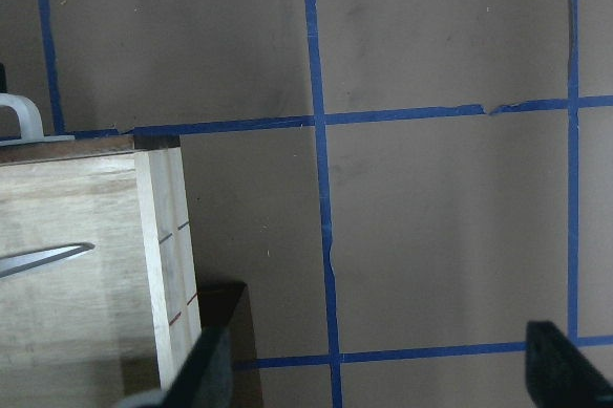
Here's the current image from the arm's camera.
The Euclidean distance from the gripper fingertips to the scissors at <15, 263> is 0.312 meters.
